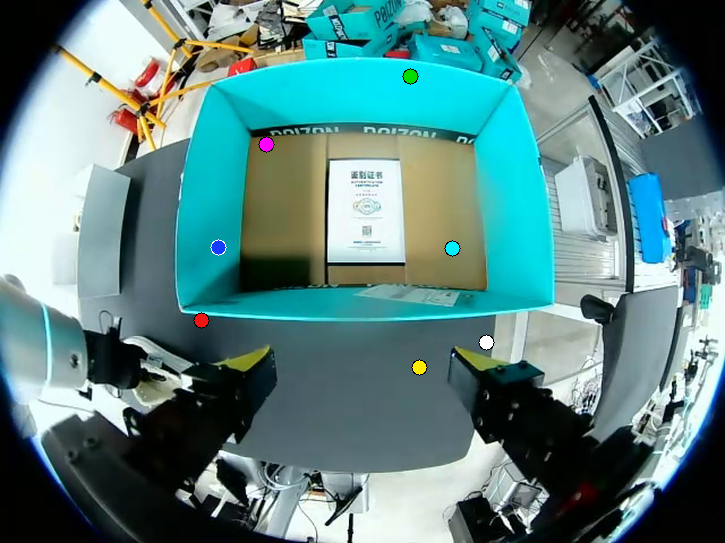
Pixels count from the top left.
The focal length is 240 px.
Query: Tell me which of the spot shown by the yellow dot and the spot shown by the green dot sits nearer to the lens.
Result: spot shown by the green dot
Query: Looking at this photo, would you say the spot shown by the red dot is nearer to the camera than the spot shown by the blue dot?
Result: no
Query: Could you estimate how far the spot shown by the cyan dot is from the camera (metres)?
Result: 0.345
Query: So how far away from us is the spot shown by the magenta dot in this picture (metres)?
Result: 0.336
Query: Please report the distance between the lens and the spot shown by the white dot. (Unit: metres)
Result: 0.353
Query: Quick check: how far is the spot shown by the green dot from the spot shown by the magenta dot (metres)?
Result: 0.253
